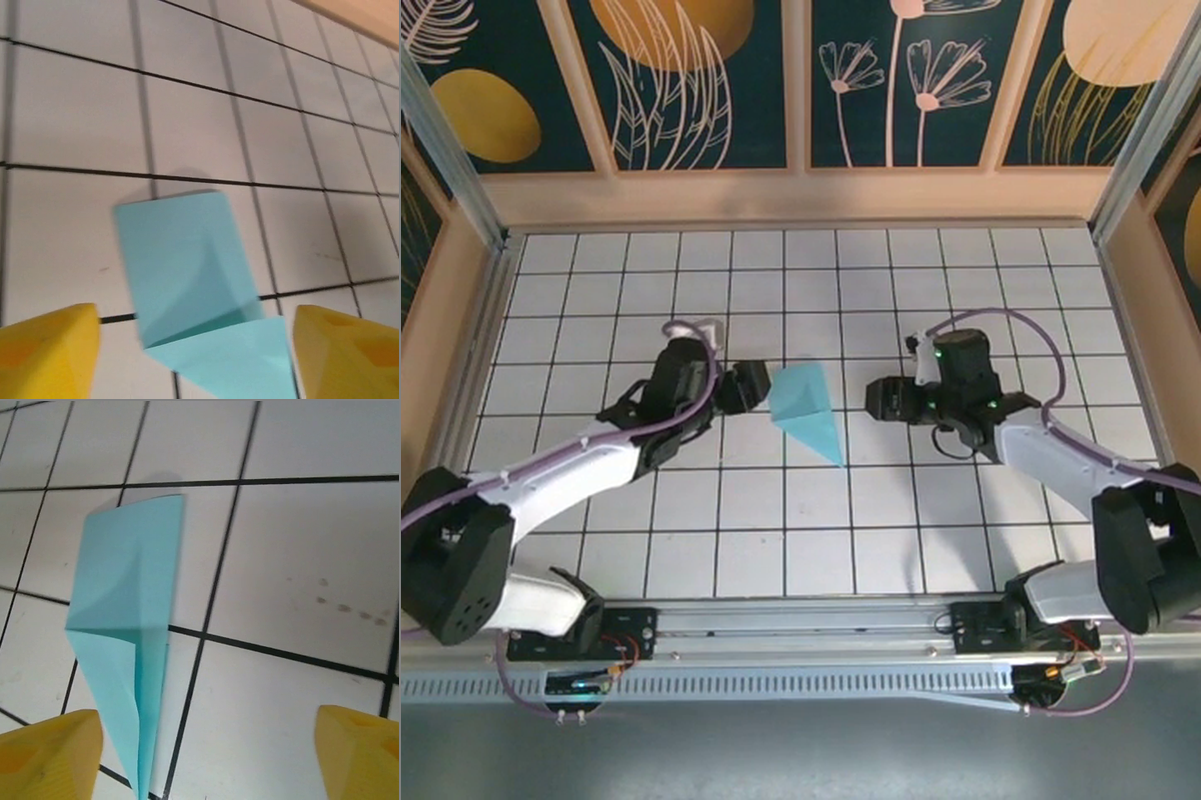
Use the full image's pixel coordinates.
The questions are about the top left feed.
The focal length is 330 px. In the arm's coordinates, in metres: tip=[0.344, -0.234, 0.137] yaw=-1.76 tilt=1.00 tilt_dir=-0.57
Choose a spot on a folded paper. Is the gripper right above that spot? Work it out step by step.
Folded paper: pixel (185, 264)
Going straight down, the gripper lands at: (86, 338)
Offset right in the image ≈ 0.064 m
Offset up in the image ≈ 0.052 m
Image right, in the arm's axes = (cos(yaw), sin(yaw)) = (cos(-1.76), sin(-1.76)) = (-0.188, -0.982)
Image up, in the arm's axes = (-sin(yaw), cos(yaw)) = (0.982, -0.188)
Move = offset right × image right + offset up × image up = 0.064 × (-0.188, -0.982) + 0.052 × (0.982, -0.188) = (0.039, -0.073) m
Target = tip + move = (0.344, -0.234) + (0.039, -0.073) = (0.383, -0.307) m
Distance to move = √(0.039² + (-0.073)²) = 0.083 m
Lined up (within 0.02 m)? 0.083 ≥ 0.02, so no
